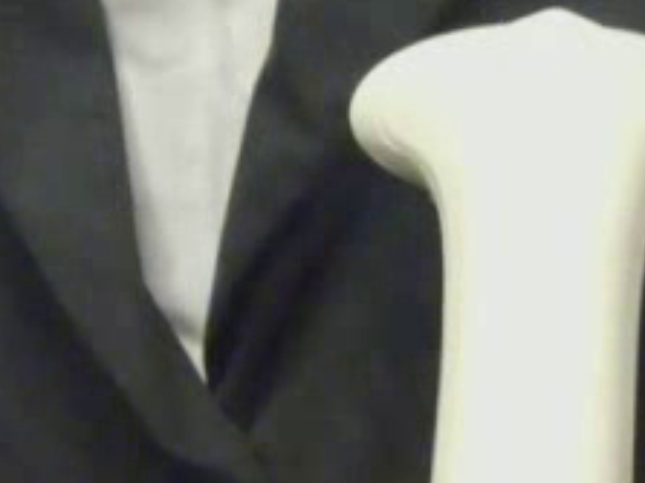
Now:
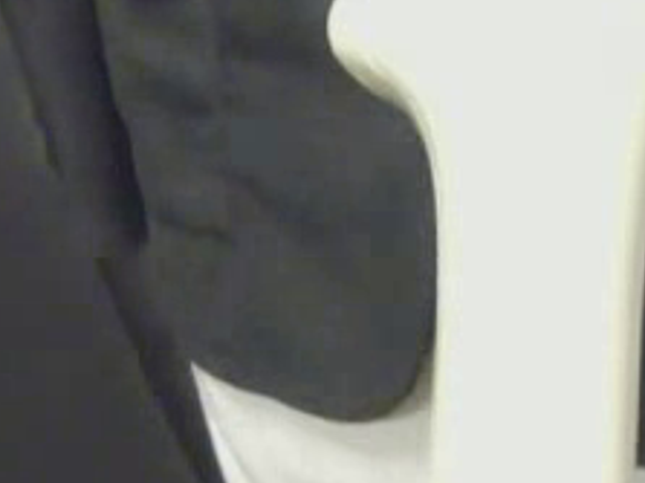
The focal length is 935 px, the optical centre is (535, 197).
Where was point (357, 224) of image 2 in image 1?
out of view
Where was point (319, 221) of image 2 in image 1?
out of view
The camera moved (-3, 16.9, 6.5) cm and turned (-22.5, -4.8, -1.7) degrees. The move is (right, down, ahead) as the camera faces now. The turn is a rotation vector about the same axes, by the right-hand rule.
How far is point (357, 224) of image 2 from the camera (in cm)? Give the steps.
In image 1: out of view, so can't triangulate
Depth ≈ 34.2 cm
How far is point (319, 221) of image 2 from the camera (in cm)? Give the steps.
In image 1: out of view, so can't triangulate
Depth ≈ 34.9 cm
